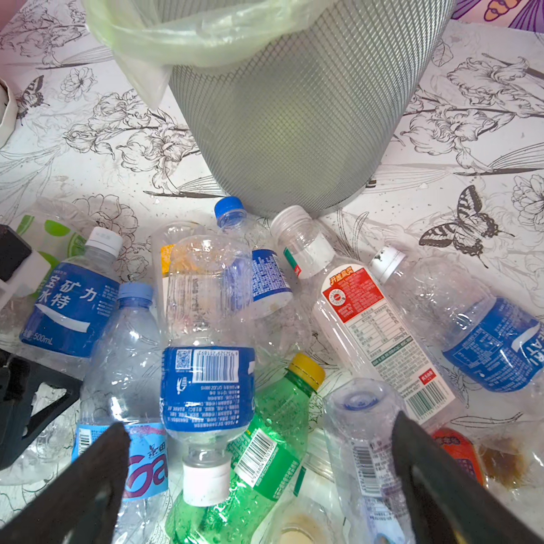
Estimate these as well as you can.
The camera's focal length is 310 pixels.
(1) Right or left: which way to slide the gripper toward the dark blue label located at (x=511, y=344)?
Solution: It's right for the dark blue label located at (x=511, y=344).
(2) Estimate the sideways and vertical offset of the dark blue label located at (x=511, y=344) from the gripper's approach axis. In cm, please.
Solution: The sideways and vertical offset from the gripper's axis to the dark blue label located at (x=511, y=344) is 18.4 centimeters to the right and 6.1 centimeters down.
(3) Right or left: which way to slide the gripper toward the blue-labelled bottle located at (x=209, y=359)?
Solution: It's left for the blue-labelled bottle located at (x=209, y=359).
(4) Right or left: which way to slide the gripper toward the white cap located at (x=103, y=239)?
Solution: It's left for the white cap located at (x=103, y=239).
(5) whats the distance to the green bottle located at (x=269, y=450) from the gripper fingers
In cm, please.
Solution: 14.4 centimeters.
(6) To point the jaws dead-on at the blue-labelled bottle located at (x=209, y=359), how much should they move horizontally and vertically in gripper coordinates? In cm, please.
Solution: To line the gripper up with the blue-labelled bottle located at (x=209, y=359) in its own frame, it should move 3.4 centimeters to the left and 4.9 centimeters down.
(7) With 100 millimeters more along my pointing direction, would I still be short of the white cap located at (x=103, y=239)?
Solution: yes
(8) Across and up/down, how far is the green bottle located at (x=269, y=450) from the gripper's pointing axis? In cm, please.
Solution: The sideways and vertical offset from the gripper's axis to the green bottle located at (x=269, y=450) is 0.6 centimeters to the right and 12.0 centimeters down.
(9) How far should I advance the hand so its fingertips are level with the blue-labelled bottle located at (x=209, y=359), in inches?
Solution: 3.4 inches in the pointing direction.
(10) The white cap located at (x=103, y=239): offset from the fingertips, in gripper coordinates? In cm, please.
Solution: The TCP reaches the white cap located at (x=103, y=239) after a tool-frame translation of 16.6 centimeters to the left, 3.1 centimeters down and 23.3 centimeters forward.
